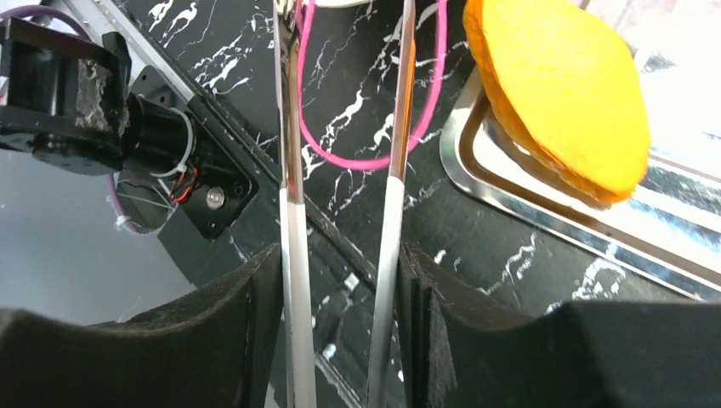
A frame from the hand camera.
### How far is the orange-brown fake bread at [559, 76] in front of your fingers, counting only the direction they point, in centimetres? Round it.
9

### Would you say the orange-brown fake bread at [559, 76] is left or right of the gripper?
right

